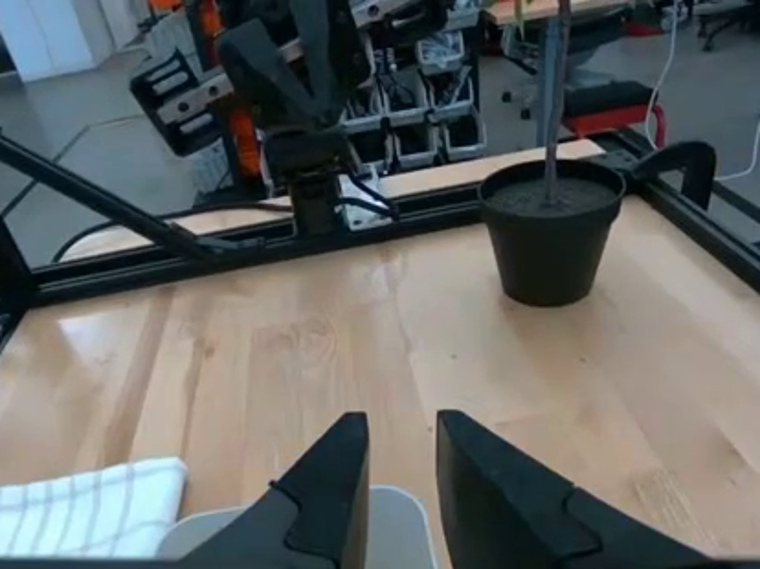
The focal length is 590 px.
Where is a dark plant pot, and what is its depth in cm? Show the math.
Position in the image: (546, 237)
Edge pixels: (489, 233), (608, 233)
Span in the image = 608 − 489 = 119 px
True span ≈ 9.6 cm
Distance = focal length × true span / span in the image = 590 × 9.6 / 119 = 47.6 cm
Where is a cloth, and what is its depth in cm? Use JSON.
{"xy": [92, 514], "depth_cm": 41.0}
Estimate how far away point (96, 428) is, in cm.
50.6
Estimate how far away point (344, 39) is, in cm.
32.9
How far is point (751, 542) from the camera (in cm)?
32.9
